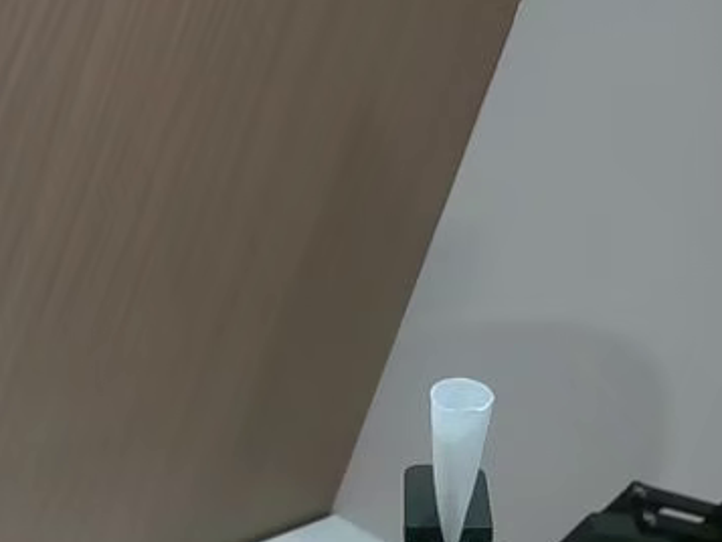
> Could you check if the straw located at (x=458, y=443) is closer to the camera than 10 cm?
No.
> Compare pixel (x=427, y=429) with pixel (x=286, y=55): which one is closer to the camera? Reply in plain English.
Pixel (x=286, y=55) is nearer.
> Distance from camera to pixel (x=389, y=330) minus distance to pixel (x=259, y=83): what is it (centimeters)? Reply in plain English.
29.3 cm behind.
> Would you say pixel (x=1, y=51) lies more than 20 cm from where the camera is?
Yes.
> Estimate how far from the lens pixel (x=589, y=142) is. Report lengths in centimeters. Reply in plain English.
68.0 cm from the camera.
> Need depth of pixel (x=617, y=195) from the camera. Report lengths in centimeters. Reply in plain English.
Roughly 66.9 cm.
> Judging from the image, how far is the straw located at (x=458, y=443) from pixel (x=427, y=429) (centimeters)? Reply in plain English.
Roughly 60.5 cm in a straight line.
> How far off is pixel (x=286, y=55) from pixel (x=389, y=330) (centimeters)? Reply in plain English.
Roughly 34.2 cm in a straight line.
